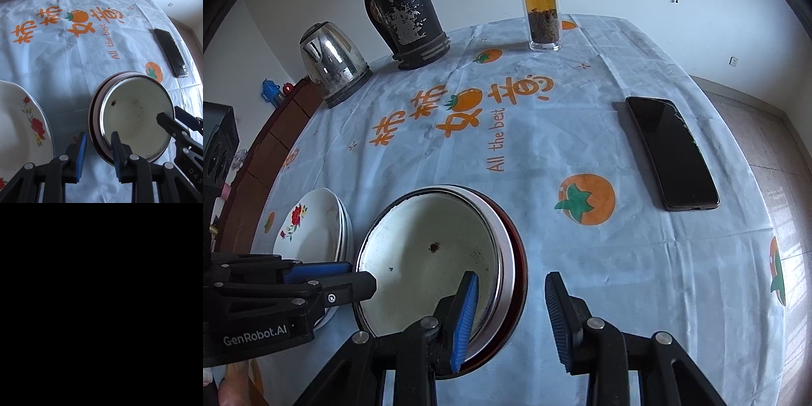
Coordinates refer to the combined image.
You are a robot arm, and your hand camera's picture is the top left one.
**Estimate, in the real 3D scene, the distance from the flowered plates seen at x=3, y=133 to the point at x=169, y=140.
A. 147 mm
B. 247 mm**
B

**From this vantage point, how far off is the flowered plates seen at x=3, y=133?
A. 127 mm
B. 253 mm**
A

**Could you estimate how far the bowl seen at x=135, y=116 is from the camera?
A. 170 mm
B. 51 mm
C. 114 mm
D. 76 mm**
A

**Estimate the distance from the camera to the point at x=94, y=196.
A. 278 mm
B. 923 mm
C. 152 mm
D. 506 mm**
C

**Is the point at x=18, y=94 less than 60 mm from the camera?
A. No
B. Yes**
A

